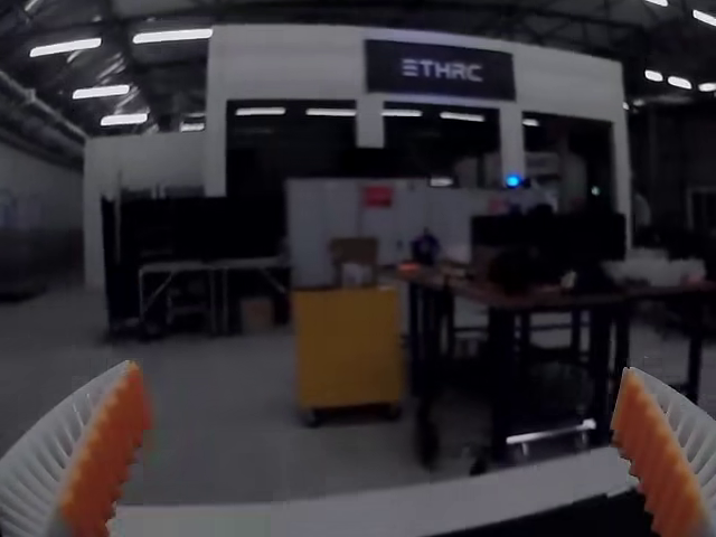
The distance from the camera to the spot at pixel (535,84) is 725cm.
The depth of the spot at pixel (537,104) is 728cm.
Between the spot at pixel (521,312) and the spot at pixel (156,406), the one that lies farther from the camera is the spot at pixel (156,406).
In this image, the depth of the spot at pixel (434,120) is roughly 700cm.
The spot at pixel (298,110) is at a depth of 666cm.
